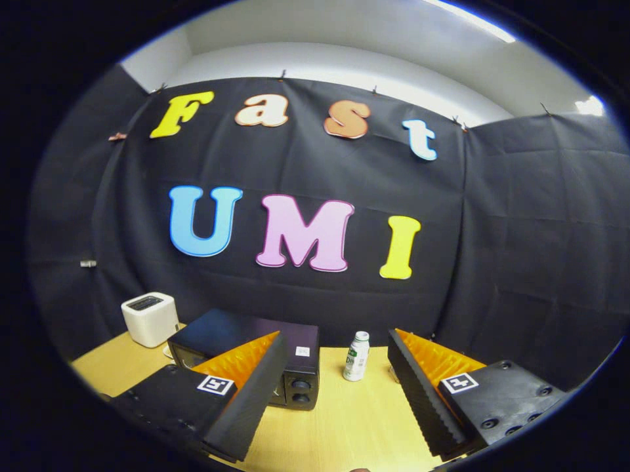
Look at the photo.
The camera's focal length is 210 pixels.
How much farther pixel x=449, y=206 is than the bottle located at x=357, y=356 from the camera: 49.4 centimetres.
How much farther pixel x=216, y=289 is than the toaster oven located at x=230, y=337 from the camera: 40.1 centimetres.
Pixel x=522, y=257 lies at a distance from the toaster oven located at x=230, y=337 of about 115.9 centimetres.
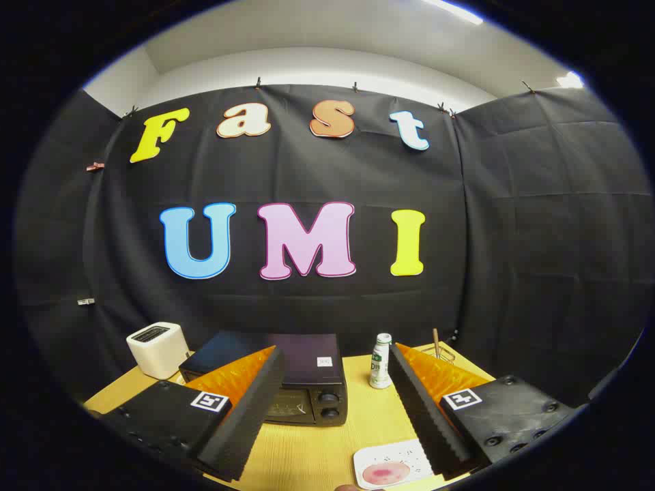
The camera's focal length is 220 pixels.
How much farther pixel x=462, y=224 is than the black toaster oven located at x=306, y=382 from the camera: 67.6 centimetres.
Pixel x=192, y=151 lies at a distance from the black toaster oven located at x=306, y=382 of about 109.5 centimetres.
